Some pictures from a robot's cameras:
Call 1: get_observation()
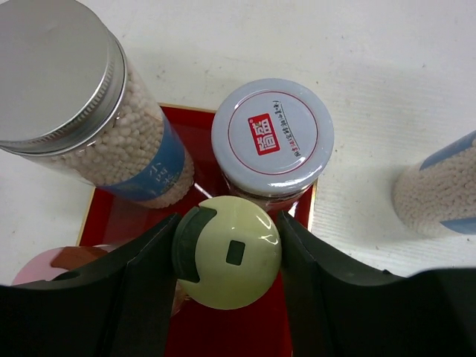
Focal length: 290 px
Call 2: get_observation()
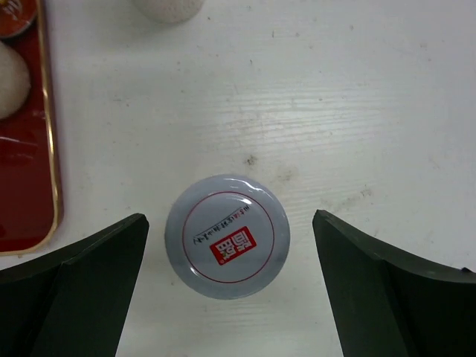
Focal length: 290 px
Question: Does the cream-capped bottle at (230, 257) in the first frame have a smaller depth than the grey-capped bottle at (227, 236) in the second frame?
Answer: yep

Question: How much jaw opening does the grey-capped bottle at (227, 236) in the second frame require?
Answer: about 61 millimetres

